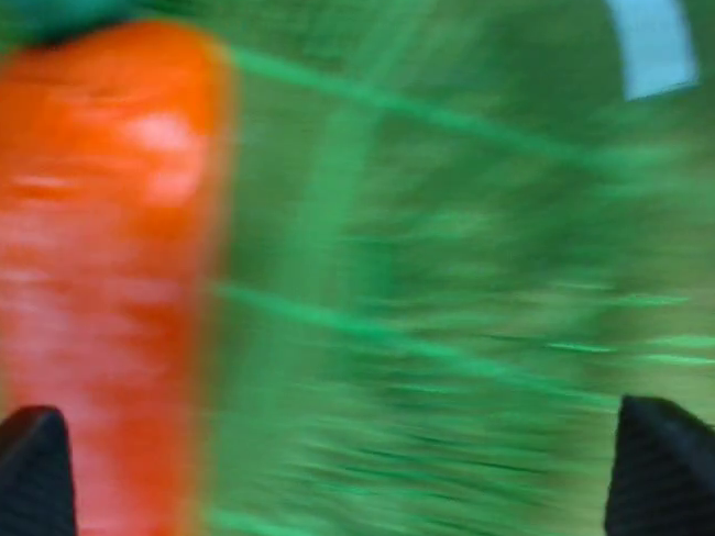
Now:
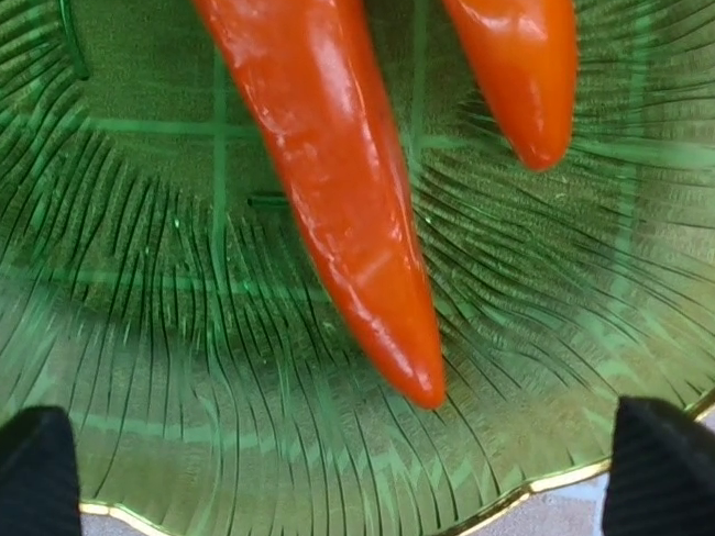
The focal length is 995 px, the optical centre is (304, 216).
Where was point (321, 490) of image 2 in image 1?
out of view
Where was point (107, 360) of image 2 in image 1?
out of view
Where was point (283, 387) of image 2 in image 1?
out of view
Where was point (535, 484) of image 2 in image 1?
out of view
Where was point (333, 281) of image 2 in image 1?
out of view
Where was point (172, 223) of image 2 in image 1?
out of view
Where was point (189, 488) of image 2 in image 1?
out of view
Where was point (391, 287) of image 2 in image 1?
out of view
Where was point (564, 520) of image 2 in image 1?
out of view
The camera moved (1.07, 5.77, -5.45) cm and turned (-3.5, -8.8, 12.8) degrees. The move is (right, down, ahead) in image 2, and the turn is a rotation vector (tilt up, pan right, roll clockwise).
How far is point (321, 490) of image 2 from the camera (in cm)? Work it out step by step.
Same point in image 1: out of view, so can't triangulate
Estimated depth ≈ 23.2 cm
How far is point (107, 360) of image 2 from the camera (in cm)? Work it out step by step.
Same point in image 1: out of view, so can't triangulate
Estimated depth ≈ 25.2 cm
